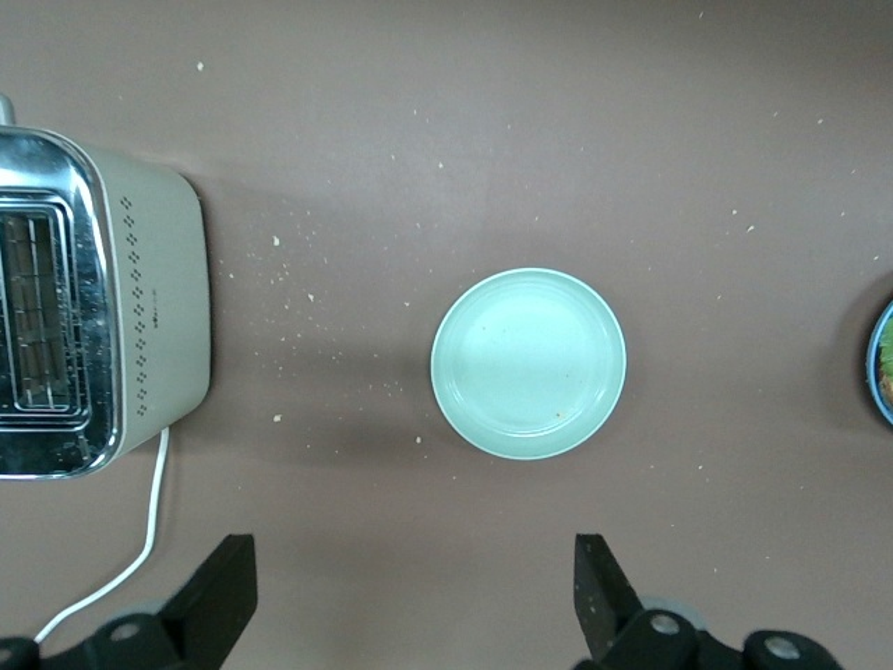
What vertical jog, in the tool frame, puts the fingertips in line with the toaster, in cm? A rough figure will do. 10 up
How far is the mint-green plate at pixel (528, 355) laterally from where the fingertips are, in cm? A rough figure will do. 9 right
Along the approach axis, how far is the toaster ahead of the jaws, in cm? A rough figure will do. Just the number. 21
Wrist camera view: which way, up or down, to aim the gripper at the mint-green plate? up
i need the depth for the mint-green plate
(in cm) A rough figure will do. Just the number. 56
